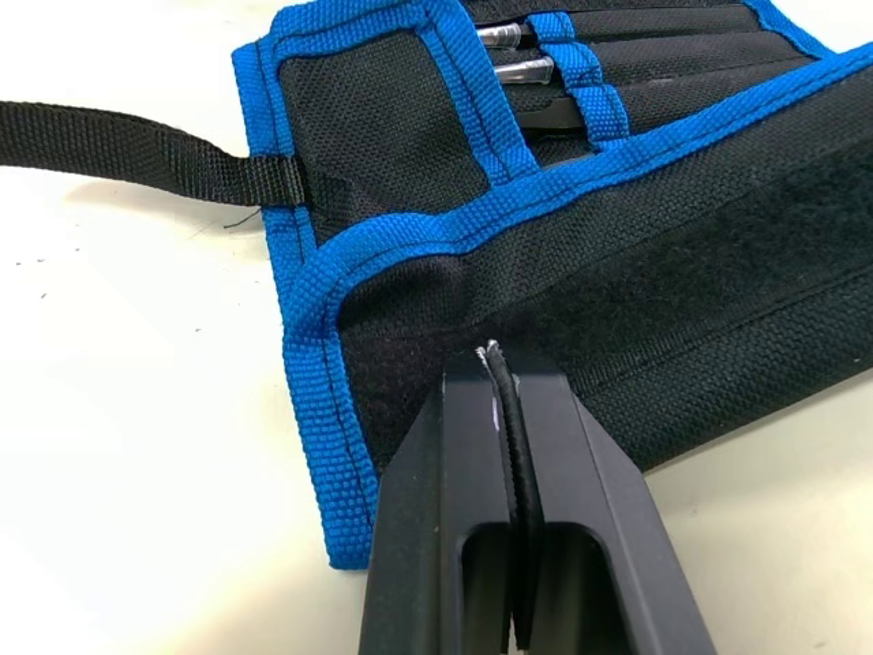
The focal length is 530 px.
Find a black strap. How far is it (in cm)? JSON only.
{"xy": [71, 139], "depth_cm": 11.1}
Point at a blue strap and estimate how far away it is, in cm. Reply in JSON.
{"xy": [598, 101], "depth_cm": 12.5}
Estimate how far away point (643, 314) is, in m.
0.10
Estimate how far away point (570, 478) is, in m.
0.06
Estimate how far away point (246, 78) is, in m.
0.12
